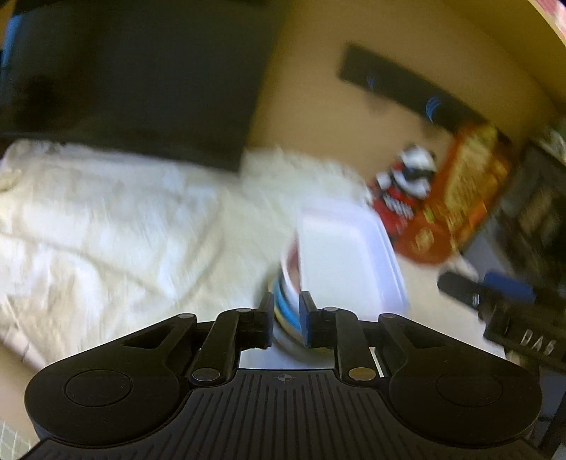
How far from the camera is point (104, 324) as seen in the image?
10.71 inches

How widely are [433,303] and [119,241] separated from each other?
622mm

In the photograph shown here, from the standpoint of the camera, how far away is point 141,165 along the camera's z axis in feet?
1.46

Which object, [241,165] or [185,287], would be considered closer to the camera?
[185,287]

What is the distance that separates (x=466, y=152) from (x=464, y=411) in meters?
0.53

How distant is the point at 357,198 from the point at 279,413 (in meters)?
0.59

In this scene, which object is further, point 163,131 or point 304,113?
point 304,113

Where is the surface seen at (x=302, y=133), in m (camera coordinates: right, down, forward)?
(0.042, -0.221, 0.562)

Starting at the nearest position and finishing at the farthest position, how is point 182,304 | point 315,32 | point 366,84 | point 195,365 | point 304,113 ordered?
point 195,365 < point 182,304 < point 315,32 < point 366,84 < point 304,113

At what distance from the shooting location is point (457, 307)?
1.669 ft

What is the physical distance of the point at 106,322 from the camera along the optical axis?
0.27m

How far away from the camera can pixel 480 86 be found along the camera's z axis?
42.5 centimetres

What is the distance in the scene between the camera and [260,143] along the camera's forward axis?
0.58m

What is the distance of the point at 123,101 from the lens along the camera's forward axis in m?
0.38

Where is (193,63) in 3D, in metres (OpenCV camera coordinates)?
(-0.153, -0.285, 0.360)

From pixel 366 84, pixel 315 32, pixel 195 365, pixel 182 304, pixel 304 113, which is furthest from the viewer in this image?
pixel 304 113

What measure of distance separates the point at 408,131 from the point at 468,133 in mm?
170

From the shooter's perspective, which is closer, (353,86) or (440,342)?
(440,342)

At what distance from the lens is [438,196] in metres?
0.47

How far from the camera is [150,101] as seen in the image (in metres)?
0.39

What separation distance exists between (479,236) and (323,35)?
0.64 m

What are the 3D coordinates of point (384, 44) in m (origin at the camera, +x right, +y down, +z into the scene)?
(0.210, -0.393, 0.418)

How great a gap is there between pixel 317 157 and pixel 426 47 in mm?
377
